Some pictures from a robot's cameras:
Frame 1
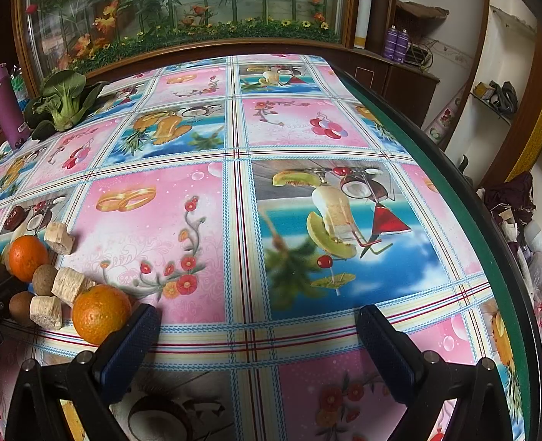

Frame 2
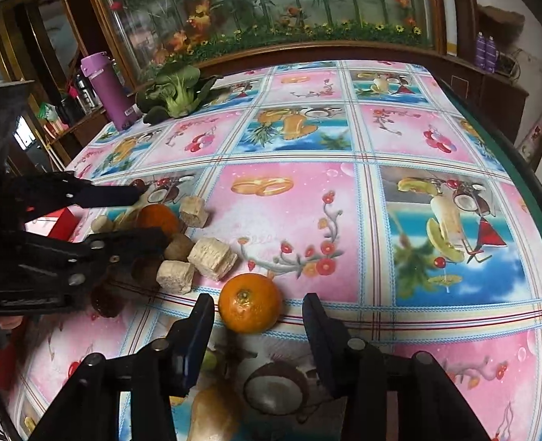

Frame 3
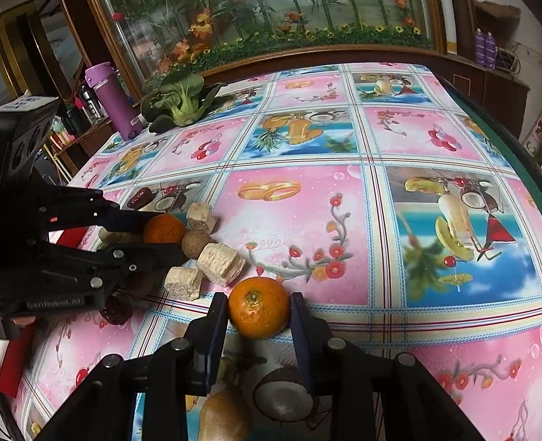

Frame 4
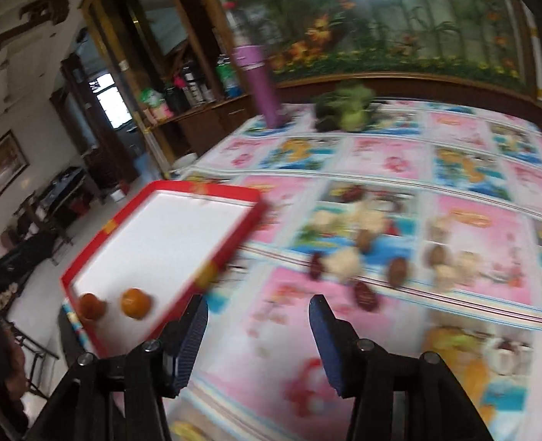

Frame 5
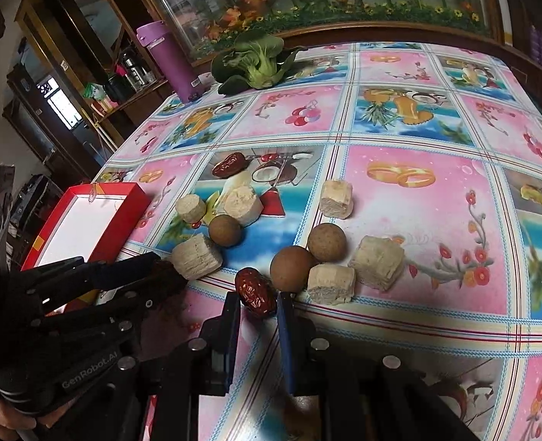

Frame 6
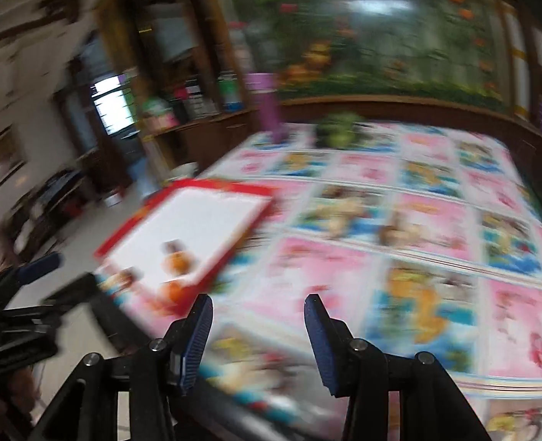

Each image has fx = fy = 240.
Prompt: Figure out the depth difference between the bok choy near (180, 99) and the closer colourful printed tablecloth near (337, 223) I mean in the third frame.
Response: The distance from the camera to the bok choy near (180, 99) minus the distance to the colourful printed tablecloth near (337, 223) comes out to 18.4cm.

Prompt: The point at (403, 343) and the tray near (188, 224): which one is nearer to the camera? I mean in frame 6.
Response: Between the point at (403, 343) and the tray near (188, 224), the one closer to the camera is the point at (403, 343).

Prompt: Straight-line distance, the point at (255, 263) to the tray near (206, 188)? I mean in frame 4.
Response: Taking depth into account, the point at (255, 263) and the tray near (206, 188) are 15.0cm apart.

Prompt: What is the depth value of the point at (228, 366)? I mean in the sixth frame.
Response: The camera is separated from the point at (228, 366) by 18.7cm.

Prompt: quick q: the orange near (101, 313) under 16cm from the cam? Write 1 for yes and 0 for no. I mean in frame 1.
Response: 1

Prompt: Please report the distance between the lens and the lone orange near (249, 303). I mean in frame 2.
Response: The camera sees the lone orange near (249, 303) at a depth of 10.4cm.

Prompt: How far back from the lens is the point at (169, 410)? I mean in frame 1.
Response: From the look of it, the point at (169, 410) is 7.1cm from the camera.

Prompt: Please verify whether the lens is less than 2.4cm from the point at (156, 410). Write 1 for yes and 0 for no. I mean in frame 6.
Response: 0

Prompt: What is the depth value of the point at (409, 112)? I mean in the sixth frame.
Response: The range from the camera to the point at (409, 112) is 101.6cm.

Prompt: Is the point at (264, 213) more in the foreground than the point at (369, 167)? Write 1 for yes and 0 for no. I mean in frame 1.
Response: 1

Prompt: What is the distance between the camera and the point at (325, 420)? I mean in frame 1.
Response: Along the camera's viewing axis, the point at (325, 420) is 7.3cm out.

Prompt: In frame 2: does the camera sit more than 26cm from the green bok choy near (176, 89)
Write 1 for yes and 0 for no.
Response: 1

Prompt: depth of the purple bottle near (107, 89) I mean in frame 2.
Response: In camera coordinates, the purple bottle near (107, 89) has a depth of 36.5cm.

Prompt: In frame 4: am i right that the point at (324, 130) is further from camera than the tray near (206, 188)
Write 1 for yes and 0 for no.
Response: 1

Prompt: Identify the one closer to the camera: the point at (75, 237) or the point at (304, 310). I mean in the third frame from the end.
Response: Looking at the point at (75, 237) and the point at (304, 310), what sits nearer the lens is the point at (304, 310).

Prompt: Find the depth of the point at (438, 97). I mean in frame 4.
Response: The range from the camera to the point at (438, 97) is 81.2cm.

